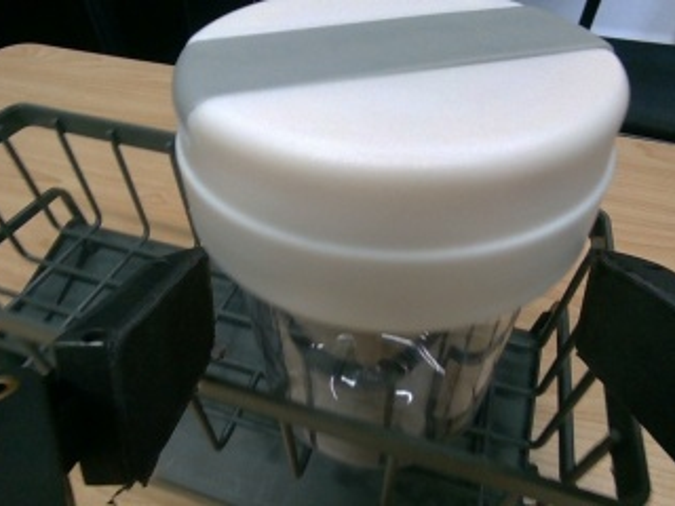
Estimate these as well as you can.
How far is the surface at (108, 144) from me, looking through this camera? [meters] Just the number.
0.360
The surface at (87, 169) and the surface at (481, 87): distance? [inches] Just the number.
13.2
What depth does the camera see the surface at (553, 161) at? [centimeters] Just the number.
6.3
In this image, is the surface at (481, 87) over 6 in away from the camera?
No.
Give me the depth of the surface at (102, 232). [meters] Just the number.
0.237
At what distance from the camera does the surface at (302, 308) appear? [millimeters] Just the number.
78
